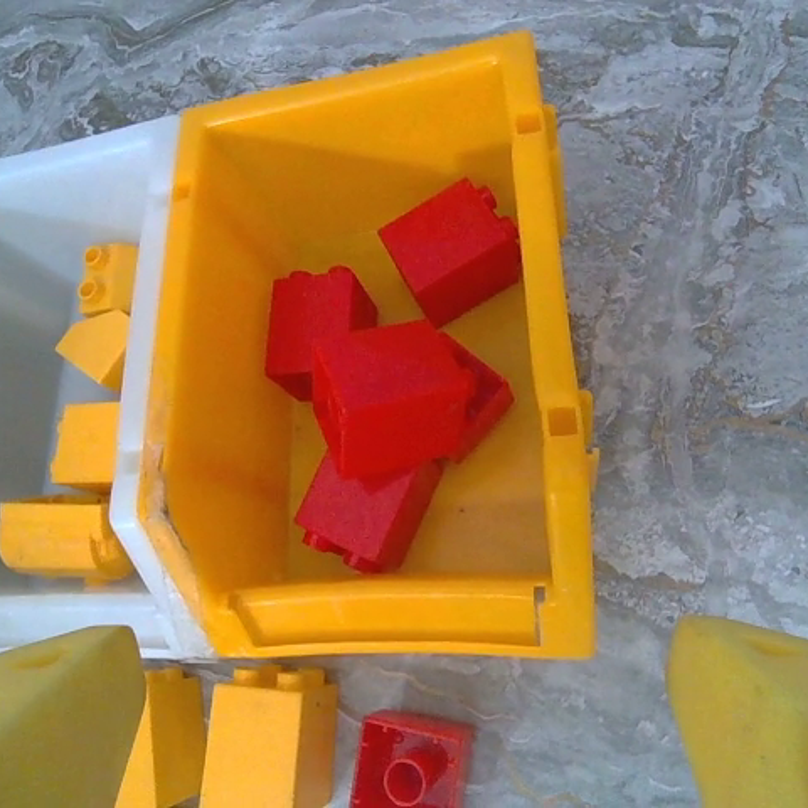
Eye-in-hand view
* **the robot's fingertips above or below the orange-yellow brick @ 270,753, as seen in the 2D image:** Above.
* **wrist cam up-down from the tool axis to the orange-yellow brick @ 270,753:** Down: 111 millimeters.
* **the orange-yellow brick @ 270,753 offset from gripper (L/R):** Left: 40 millimeters.
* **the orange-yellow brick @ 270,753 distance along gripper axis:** 67 millimeters.
